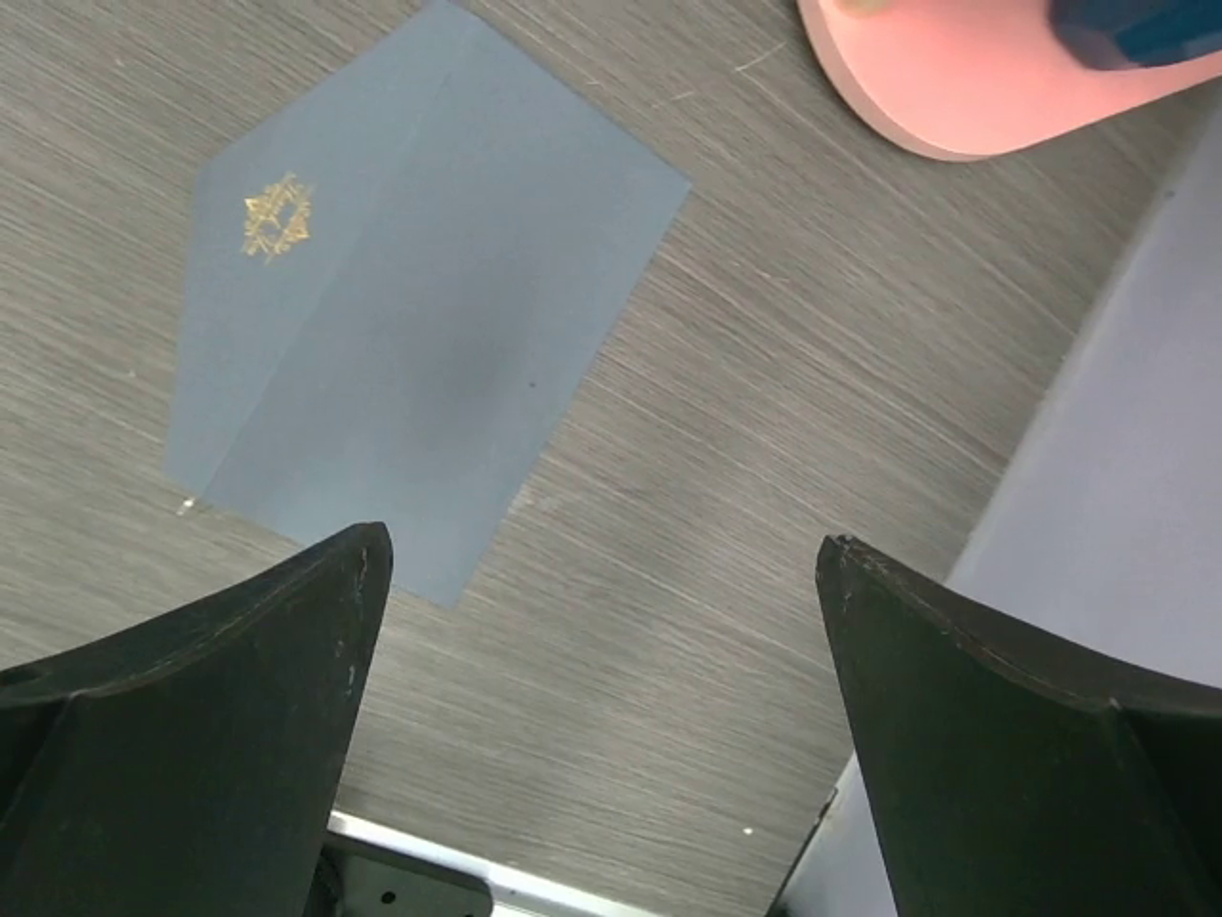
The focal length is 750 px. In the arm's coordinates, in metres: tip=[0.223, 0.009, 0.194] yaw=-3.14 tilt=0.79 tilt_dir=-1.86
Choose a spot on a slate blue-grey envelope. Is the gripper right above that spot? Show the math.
Slate blue-grey envelope: pixel (422, 247)
Where the gripper would land: (486, 447)
Offset right in the picture ≈ -0.026 m
Offset up in the picture ≈ 0.082 m
Picture right, in the arm's axes = (cos(yaw), sin(yaw)) = (cos(-3.14), sin(-3.14)) = (-1.000, -0.002)
Picture up, in the arm's axes = (-sin(yaw), cos(yaw)) = (0.002, -1.000)
Move = offset right × picture right + offset up × picture up = -0.026 × (-1.000, -0.002) + 0.082 × (0.002, -1.000) = (0.026, -0.082) m
Target = tip + move = (0.223, 0.009) + (0.026, -0.082) = (0.249, -0.073) m
Length of the move = √(0.026² + (-0.082)²) = 0.086 m
Lined up (within 0.02 m)? 0.086 ≥ 0.02, so no
